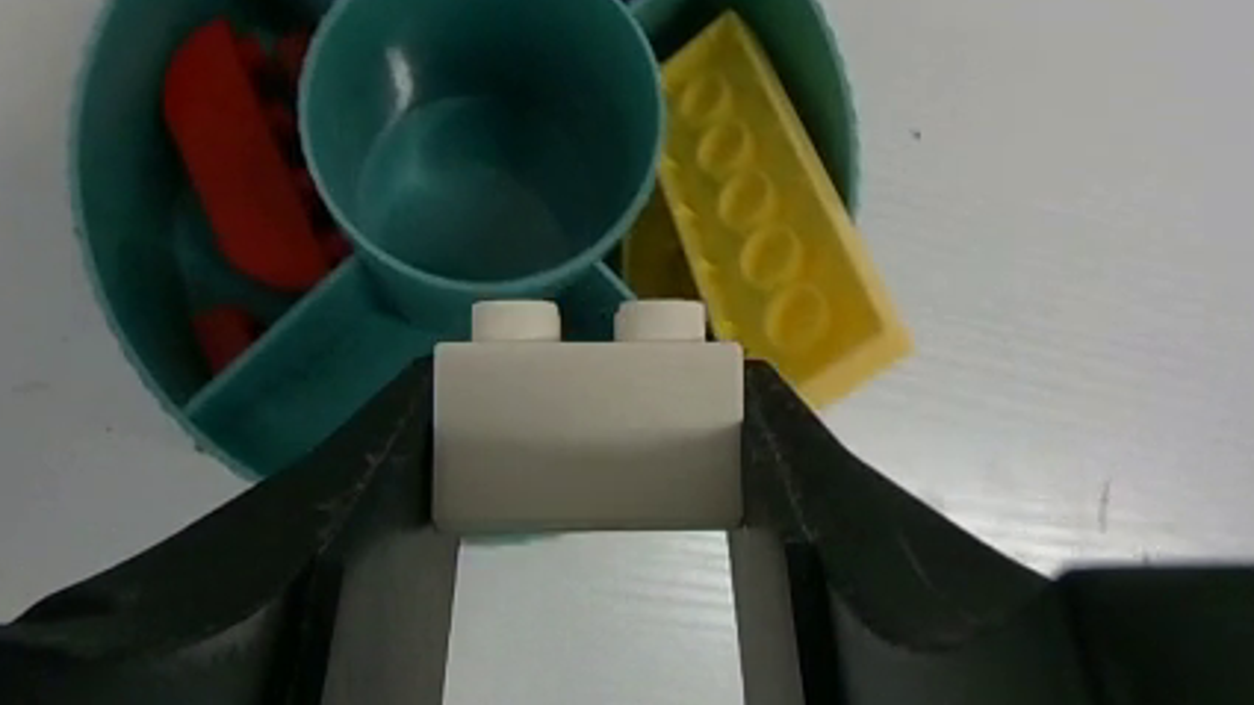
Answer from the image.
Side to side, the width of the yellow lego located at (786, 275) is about 0.032 m.
